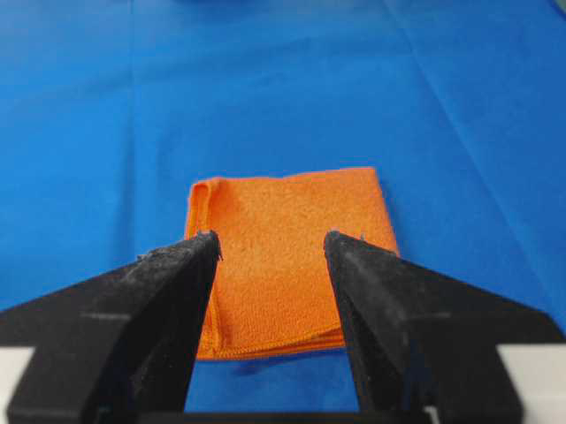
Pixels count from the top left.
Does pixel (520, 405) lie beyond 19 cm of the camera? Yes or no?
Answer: No.
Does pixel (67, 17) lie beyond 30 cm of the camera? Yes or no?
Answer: Yes.
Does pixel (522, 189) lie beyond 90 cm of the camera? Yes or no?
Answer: No.
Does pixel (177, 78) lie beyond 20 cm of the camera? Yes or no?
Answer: Yes.
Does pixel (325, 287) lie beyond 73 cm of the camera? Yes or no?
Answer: No.
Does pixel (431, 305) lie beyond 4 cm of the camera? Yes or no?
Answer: Yes.
